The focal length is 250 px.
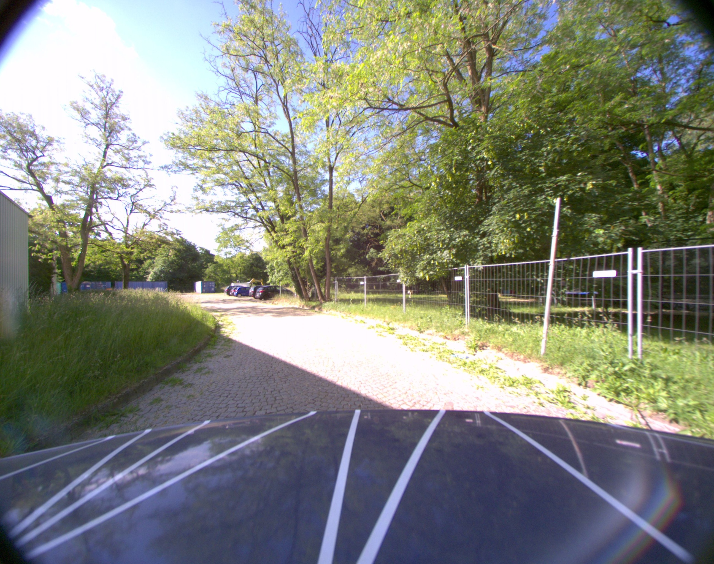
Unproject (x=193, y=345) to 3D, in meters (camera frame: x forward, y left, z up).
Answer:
(6.75, 4.43, -1.64)

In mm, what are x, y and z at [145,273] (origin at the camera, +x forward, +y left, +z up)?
(61895, 52463, 2855)

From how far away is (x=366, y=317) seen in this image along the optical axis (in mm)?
11793

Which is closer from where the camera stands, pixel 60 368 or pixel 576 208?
pixel 60 368

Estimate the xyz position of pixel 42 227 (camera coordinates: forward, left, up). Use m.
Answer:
(15.10, 19.01, 3.42)

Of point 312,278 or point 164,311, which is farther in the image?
point 312,278

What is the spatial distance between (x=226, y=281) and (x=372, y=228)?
152ft

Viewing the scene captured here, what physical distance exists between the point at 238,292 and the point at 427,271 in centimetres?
3261

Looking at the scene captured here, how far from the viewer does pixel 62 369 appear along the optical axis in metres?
3.40

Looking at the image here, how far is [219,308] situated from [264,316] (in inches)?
335

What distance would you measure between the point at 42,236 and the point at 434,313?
72.8ft

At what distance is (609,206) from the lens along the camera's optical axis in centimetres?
620

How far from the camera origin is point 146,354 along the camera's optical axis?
5040 millimetres

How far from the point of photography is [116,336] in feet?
14.5

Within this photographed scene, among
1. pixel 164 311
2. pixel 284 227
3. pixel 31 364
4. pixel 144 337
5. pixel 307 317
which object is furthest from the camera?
pixel 284 227

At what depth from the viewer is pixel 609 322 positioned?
9.50 metres

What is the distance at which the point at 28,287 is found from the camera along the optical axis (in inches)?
385

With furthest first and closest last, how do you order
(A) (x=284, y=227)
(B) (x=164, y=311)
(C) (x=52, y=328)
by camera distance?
(A) (x=284, y=227) > (B) (x=164, y=311) > (C) (x=52, y=328)

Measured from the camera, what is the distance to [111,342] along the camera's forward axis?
4.64m

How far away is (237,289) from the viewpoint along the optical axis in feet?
117

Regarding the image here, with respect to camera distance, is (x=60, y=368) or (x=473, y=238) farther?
(x=473, y=238)

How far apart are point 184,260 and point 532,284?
7716cm

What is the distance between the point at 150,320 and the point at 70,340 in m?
1.23
